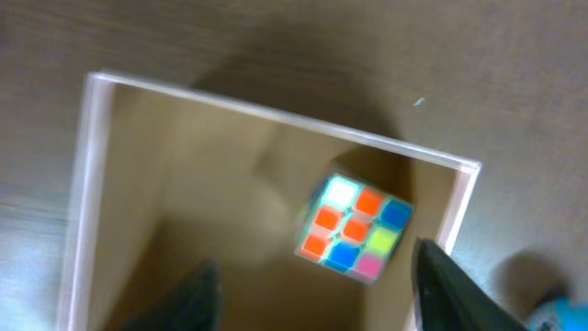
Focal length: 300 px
Given 10 centimeters, is the cube at (356, 228) nearer the camera than that?
A) No
B) Yes
Answer: A) No
Estimate the real-world distance between the surface at (111, 138) and the cube at (356, 228).
A) 50.4 centimeters
B) 21.1 centimeters
C) 32.6 centimeters
D) 77.9 centimeters
Answer: B) 21.1 centimeters
Find the distance between the surface at (124, 216) and the camera.
A) 15.4 centimeters
B) 25.8 centimeters
Answer: B) 25.8 centimeters
